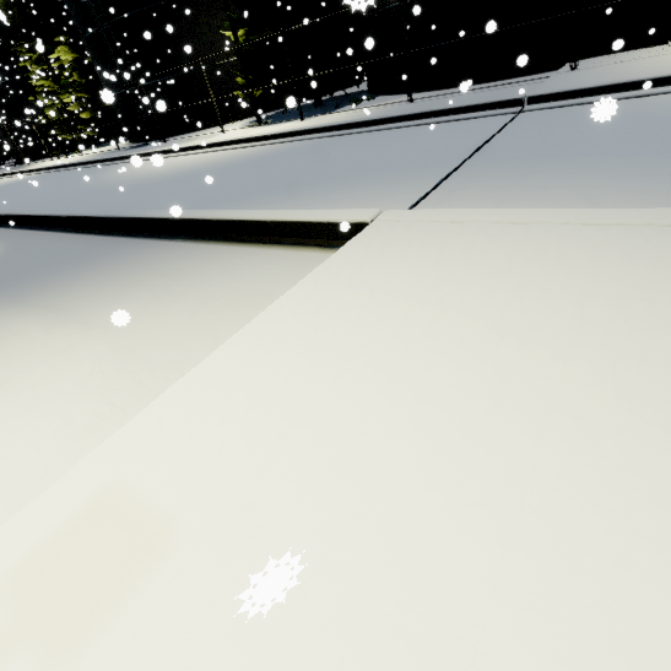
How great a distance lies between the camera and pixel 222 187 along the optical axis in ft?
33.1

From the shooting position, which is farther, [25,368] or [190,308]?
[190,308]

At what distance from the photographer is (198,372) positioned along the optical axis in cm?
312

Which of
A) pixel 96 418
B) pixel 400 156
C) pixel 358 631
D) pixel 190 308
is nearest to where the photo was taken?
pixel 358 631

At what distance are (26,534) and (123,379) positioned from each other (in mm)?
1818

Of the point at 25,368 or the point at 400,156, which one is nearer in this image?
the point at 25,368

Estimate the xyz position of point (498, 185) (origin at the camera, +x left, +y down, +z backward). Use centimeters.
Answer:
(-242, -222, -595)

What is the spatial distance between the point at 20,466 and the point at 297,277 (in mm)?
3510

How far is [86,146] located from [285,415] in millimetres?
44364

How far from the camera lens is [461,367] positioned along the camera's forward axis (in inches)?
101

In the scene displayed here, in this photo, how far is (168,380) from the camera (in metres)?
3.82

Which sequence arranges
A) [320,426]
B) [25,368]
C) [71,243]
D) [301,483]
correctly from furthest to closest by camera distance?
[71,243] → [25,368] → [320,426] → [301,483]

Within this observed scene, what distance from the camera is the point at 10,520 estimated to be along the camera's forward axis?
2.26m

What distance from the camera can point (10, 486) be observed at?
2.72 meters

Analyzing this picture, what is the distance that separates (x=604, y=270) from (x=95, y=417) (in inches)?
171

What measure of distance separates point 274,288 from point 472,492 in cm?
382

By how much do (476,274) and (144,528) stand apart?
3.09m

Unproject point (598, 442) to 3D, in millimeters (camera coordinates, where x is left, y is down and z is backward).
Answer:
(-1289, 527, -1942)

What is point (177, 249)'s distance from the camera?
7.36m

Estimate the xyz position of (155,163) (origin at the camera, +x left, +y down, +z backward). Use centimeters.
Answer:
(252, -239, -551)

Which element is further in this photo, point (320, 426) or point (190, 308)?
point (190, 308)

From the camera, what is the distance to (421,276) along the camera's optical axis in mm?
3635

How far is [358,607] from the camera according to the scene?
1547mm
